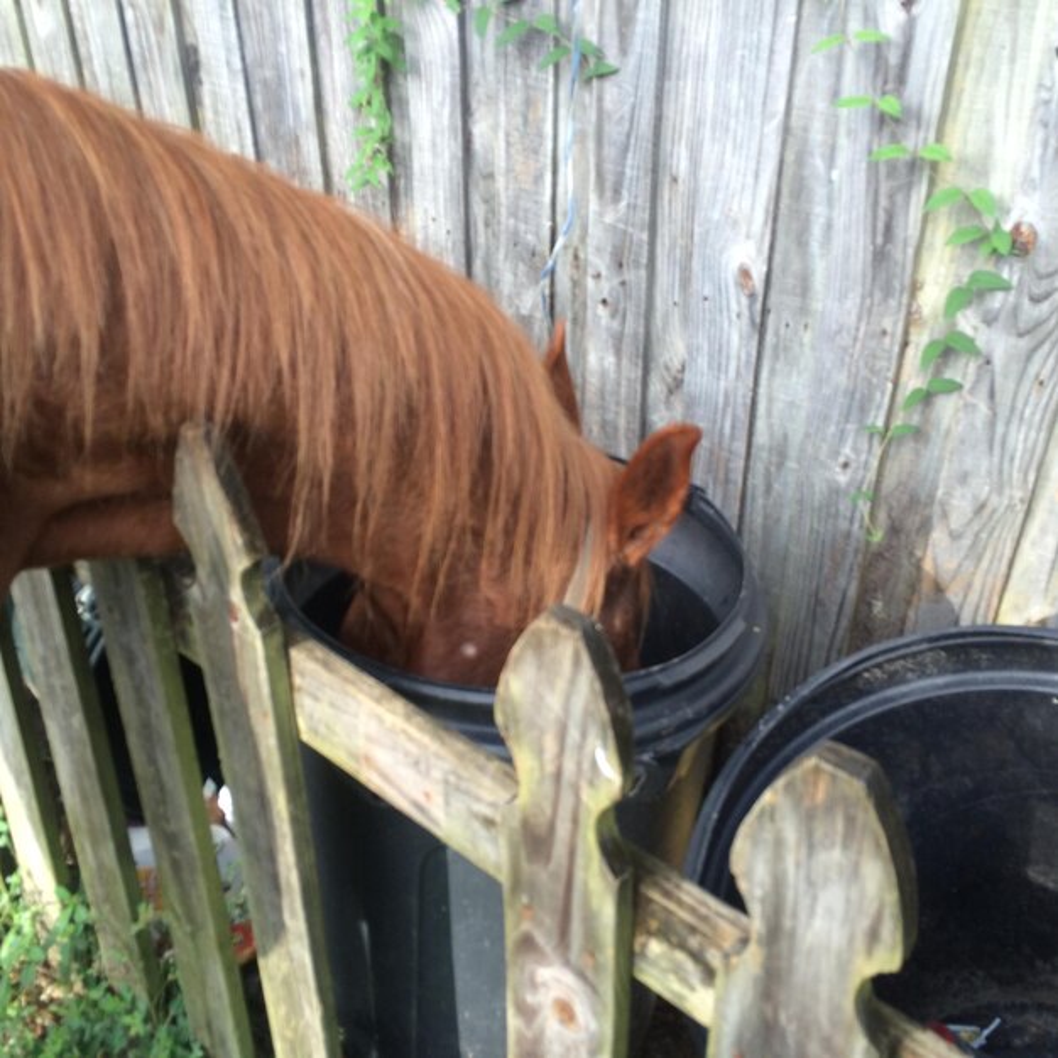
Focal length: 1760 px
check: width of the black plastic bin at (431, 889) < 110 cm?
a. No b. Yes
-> b.
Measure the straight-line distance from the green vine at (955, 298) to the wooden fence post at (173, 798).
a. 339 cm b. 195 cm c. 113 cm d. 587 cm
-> c.
